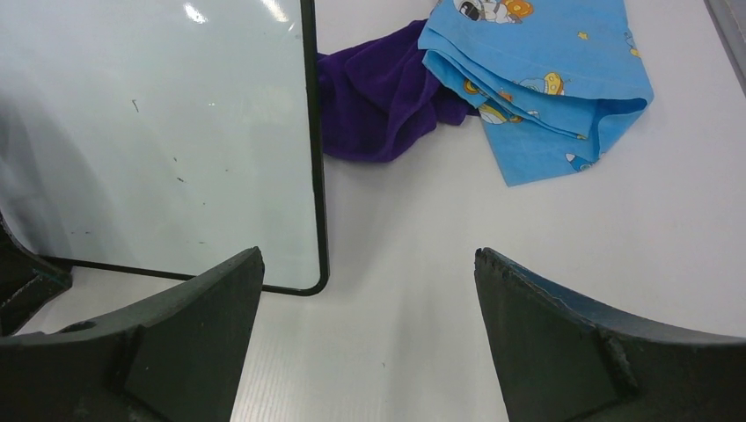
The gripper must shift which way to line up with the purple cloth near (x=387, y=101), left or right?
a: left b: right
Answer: b
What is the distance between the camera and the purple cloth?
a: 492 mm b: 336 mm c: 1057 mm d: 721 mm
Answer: b
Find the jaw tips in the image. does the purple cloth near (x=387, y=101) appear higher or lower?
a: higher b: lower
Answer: a
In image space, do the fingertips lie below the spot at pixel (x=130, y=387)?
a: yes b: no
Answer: b
